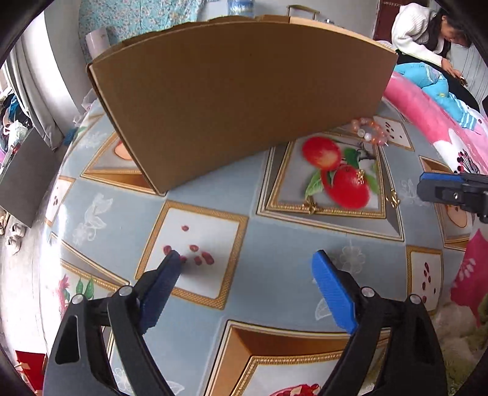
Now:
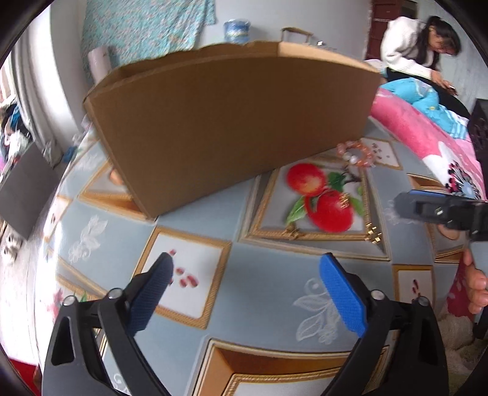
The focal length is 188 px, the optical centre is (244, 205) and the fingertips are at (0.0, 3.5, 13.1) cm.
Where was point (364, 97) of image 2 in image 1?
[379, 76]
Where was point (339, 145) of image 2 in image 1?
[354, 122]
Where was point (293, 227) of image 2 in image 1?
[310, 202]
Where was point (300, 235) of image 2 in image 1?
[318, 209]
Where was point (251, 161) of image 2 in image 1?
[267, 131]
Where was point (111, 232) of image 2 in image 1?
[117, 210]
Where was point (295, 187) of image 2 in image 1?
[311, 160]
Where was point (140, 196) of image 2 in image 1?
[148, 169]
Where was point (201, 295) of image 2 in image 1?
[217, 273]
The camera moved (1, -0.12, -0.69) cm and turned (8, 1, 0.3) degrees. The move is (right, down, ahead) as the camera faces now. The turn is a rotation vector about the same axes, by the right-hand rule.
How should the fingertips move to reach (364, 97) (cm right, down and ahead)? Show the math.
Match in image 1: (379, 76)
Lens distortion: too large to triangulate
Depth by eye: about 15.8 cm
Right of the camera: about 14.0 cm
Down from the camera: about -12.5 cm
From the fingertips = (right, down, depth) - fingertips = (14.0, -12.5, 15.8) - (0.0, 3.5, 13.1) = (14.0, -16.0, 2.7) cm
If I closed now, would that point be between the fingertips? no
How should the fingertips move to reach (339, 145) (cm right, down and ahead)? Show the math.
Match in image 1: (354, 122)
Lens distortion: too large to triangulate
Depth by eye: about 20.3 cm
Right of the camera: about 11.9 cm
Down from the camera: about -7.4 cm
From the fingertips = (right, down, depth) - fingertips = (11.9, -7.4, 20.3) - (0.0, 3.5, 13.1) = (11.9, -10.9, 7.2) cm
If I closed now, would that point be between the fingertips? no
